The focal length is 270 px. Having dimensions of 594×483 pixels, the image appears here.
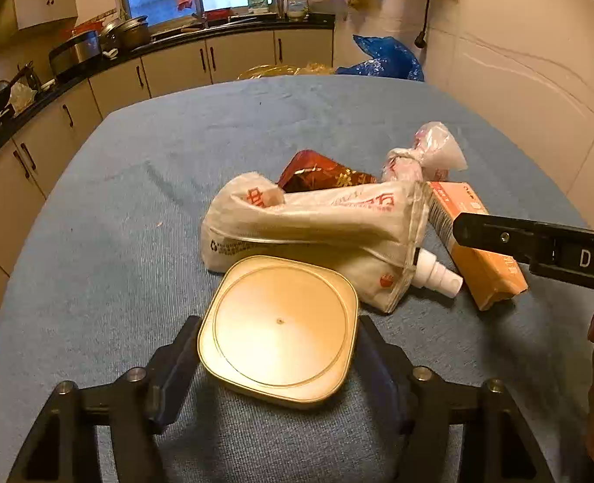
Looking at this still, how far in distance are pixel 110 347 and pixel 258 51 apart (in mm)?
1517

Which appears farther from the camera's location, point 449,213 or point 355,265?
point 449,213

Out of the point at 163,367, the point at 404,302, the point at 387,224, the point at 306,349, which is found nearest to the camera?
the point at 163,367

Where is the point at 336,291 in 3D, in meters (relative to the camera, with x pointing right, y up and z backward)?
(0.017, -0.022, -0.116)

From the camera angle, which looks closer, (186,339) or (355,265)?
(186,339)

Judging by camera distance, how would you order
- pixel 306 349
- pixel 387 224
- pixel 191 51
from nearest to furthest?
pixel 306 349 < pixel 387 224 < pixel 191 51

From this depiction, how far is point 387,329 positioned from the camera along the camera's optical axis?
13.5 cm

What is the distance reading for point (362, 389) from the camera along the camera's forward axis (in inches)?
4.47

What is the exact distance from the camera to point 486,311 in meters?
0.139

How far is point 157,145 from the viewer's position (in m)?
0.270

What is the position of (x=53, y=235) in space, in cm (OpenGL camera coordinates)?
(-23.0, 0.8, -17.5)

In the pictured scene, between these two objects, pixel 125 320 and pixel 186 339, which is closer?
pixel 186 339

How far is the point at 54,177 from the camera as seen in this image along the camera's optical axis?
2.522ft

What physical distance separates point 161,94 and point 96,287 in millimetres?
1506

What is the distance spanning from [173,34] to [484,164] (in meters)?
1.929

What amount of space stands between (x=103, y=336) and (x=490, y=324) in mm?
240

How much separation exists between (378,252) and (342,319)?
0.129 ft

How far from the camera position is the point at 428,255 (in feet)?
0.457

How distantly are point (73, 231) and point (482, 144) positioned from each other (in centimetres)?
49.8

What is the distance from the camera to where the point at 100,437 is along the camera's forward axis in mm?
82

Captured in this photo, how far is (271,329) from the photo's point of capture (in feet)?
0.338

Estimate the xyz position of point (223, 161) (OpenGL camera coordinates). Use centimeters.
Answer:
(-6.9, 7.6, -23.8)

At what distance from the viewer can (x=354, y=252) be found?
0.427 ft
